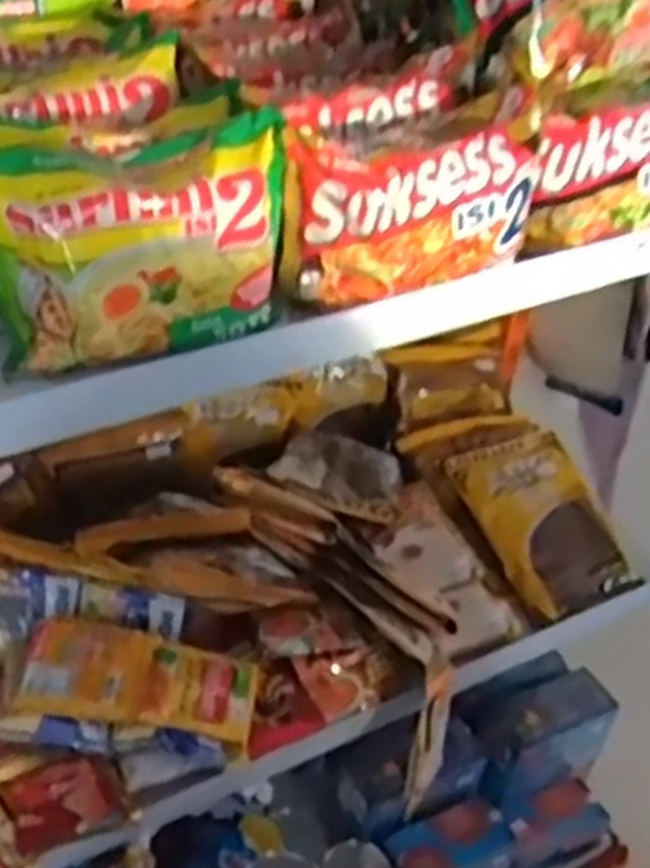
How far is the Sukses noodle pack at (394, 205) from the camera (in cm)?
55.5
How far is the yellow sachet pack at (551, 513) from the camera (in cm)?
95.3
